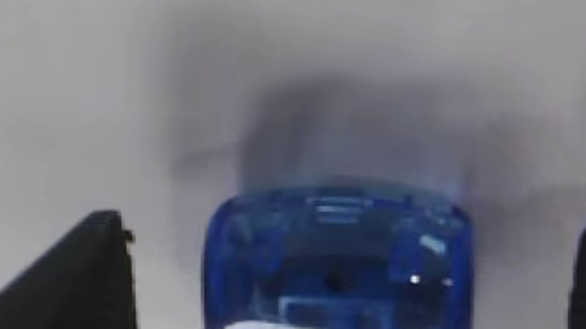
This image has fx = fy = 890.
* **camera range to the blue pencil sharpener located at (337, 320) (cm):** 11.9
* **shift to point the fingers at the blue pencil sharpener located at (337, 320) (cm):** 0.2 left, 0.9 down
